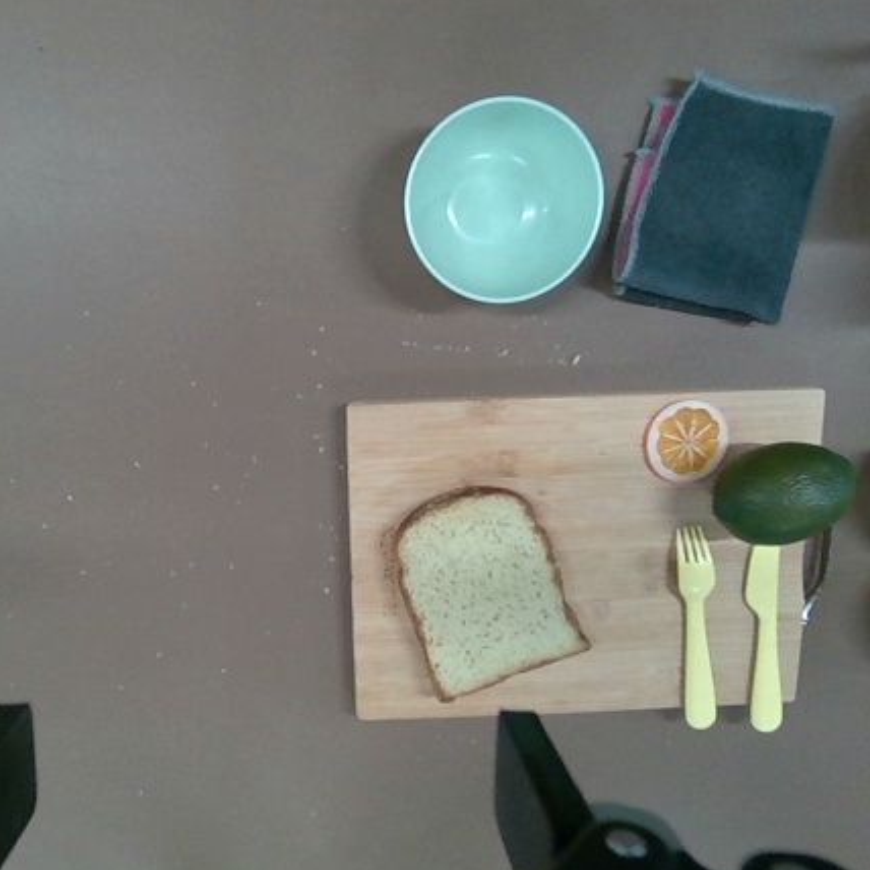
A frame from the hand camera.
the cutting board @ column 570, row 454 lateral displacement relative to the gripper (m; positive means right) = 0.184
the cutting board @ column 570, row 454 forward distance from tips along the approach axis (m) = 0.379
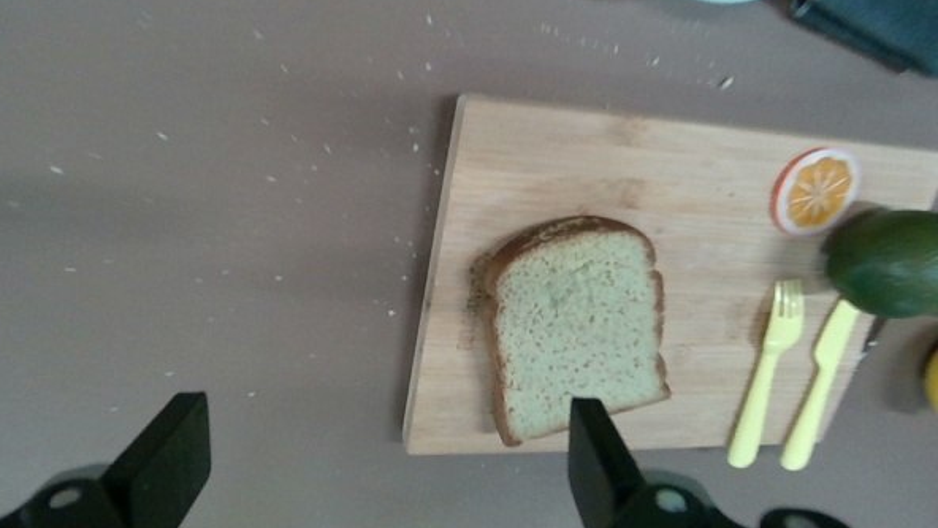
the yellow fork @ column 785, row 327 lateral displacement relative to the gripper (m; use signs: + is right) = 0.244
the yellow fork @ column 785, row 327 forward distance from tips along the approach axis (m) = 0.231
